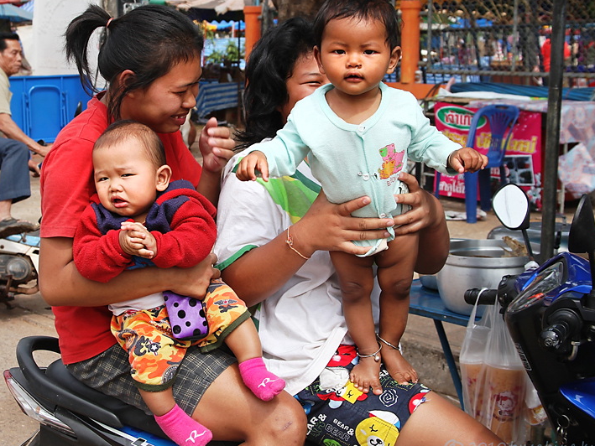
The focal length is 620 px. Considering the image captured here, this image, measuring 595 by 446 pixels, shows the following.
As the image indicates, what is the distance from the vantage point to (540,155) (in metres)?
6.65

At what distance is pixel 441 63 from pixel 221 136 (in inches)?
293

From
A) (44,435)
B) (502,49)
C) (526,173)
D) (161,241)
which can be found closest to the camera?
(161,241)

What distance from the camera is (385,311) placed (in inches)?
74.2

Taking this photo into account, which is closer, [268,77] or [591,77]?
[268,77]

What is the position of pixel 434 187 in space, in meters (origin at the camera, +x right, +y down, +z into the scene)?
(1.72, -0.45, 7.78)

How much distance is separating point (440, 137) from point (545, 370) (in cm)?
71

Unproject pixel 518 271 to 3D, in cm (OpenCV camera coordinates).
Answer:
(81, 18, 226)

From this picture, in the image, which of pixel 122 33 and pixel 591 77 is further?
pixel 591 77

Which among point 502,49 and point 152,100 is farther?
point 502,49

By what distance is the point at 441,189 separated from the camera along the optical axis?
7.53m

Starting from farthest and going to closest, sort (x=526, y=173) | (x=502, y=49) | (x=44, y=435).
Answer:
(x=502, y=49) > (x=526, y=173) > (x=44, y=435)

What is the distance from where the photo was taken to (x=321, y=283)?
1855 mm

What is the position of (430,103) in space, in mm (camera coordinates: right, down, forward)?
(1634, -1473, 7611)

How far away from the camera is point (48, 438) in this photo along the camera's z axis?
1.83 m

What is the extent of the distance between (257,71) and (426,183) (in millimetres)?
6170

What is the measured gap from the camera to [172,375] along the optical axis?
1569 mm

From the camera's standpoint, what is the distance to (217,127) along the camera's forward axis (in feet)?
6.37

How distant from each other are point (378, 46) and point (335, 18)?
14 centimetres

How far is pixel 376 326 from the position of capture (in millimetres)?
1937

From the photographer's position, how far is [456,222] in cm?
657

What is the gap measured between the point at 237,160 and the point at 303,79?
14.9 inches

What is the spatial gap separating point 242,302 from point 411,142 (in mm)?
681
